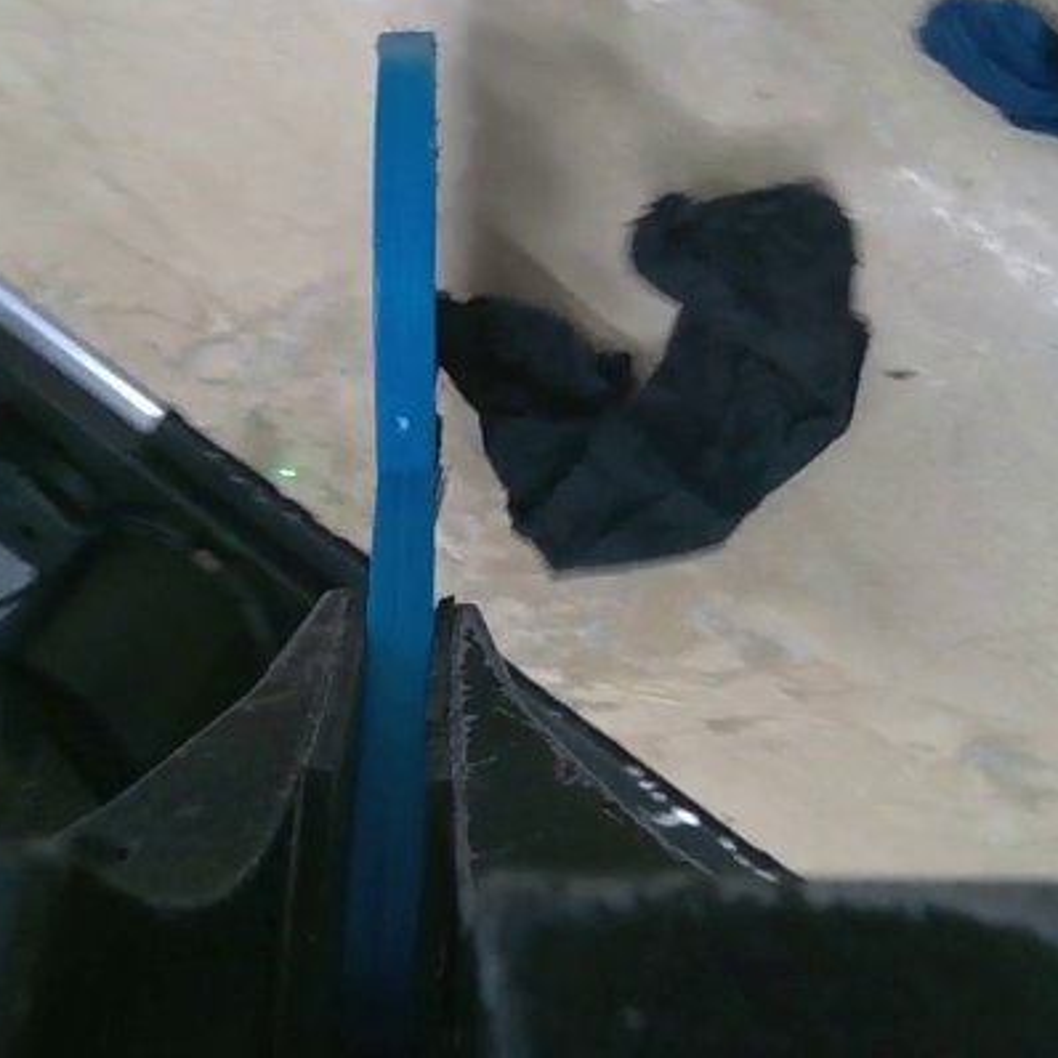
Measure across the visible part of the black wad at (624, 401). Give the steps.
True size: about 7.8 cm
Opposite edges: (491, 464), (852, 294)
Apparent size = sqrt((852 - 491)^2 + (464 - 294)^2) = 399 px
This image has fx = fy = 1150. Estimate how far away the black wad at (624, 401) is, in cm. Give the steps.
Distance from the camera = focal length * true size / apparent size = 1150 * 7.8 / 399 = 22.5 cm
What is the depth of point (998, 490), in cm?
21.4
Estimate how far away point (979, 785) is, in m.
0.253
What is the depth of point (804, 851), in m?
0.287
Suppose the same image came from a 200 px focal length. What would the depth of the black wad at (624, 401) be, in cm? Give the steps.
Distance from the camera = focal length * true size / apparent size = 200 * 7.8 / 399 = 3.9 cm
